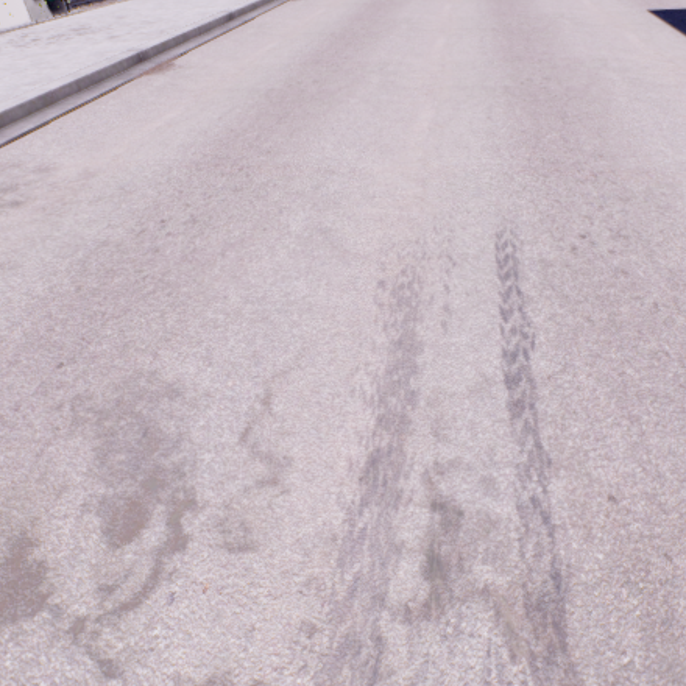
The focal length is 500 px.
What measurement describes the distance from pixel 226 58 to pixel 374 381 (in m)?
9.84

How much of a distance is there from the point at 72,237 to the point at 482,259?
365 centimetres

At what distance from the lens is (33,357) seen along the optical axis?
11.0 ft

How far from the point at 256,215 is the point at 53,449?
2718 mm

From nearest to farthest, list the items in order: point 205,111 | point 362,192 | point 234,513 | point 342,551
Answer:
point 342,551, point 234,513, point 362,192, point 205,111

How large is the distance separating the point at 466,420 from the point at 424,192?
2857 mm

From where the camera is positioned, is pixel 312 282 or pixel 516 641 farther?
pixel 312 282

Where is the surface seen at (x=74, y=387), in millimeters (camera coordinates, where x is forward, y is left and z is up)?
(3118, 1636, -262)

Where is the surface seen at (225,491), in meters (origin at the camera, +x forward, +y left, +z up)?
(2.49, 0.57, -0.72)

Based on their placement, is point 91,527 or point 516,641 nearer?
point 516,641

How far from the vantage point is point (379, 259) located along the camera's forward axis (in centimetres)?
396

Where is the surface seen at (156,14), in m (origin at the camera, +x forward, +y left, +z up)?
(14.04, 5.31, 9.43)

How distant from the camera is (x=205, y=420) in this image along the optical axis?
2839 millimetres

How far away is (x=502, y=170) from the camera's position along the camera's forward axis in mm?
5091

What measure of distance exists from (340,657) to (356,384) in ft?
4.58

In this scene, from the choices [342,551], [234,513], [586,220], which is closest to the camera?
[342,551]

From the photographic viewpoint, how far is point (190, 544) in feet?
7.53

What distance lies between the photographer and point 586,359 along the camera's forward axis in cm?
297

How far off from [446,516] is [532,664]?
626 mm

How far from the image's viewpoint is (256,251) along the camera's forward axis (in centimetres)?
419

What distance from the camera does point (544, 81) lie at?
7.48 meters

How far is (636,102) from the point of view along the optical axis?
648 cm
